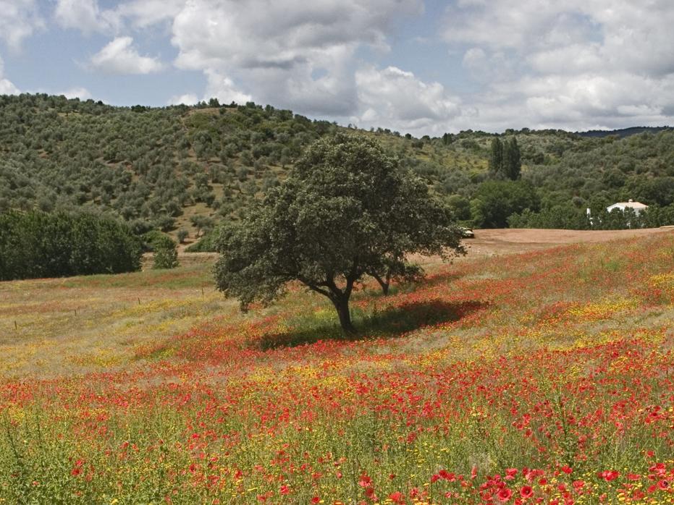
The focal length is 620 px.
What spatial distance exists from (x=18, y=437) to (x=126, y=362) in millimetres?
19954

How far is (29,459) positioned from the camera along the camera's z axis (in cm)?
819

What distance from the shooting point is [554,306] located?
1044 inches

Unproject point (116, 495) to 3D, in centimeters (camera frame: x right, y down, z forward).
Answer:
(-267, 294, 756)

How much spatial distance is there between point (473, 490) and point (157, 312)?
42.1 m

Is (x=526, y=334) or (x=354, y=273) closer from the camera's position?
(x=526, y=334)

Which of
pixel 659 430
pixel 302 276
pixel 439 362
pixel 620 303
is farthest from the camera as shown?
pixel 302 276

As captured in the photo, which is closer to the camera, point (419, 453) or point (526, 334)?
point (419, 453)

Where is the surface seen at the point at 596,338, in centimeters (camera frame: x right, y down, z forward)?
(810, 270, 1928)

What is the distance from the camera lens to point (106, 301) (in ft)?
181

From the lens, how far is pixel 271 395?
1489cm

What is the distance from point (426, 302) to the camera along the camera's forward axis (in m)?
33.0

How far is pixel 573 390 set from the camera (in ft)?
38.3

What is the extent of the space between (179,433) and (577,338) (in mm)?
13990

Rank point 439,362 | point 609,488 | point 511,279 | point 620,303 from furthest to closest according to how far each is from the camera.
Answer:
point 511,279 → point 620,303 → point 439,362 → point 609,488

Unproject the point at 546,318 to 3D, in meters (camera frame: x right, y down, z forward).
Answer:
(8.48, 2.68, 25.02)

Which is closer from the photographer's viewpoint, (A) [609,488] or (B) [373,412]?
(A) [609,488]

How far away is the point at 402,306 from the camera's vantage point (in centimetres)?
3295

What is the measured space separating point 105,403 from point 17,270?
67.7 meters

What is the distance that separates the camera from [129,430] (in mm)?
11704

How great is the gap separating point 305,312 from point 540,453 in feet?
94.7

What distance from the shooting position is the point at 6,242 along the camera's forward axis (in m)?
75.0

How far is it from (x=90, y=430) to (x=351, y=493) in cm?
752
